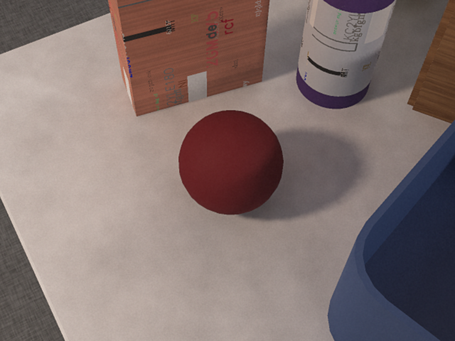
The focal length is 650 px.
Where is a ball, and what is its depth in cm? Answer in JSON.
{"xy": [230, 162], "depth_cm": 37.7}
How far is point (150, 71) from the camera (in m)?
0.435
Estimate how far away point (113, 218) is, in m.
0.426
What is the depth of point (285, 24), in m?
0.522
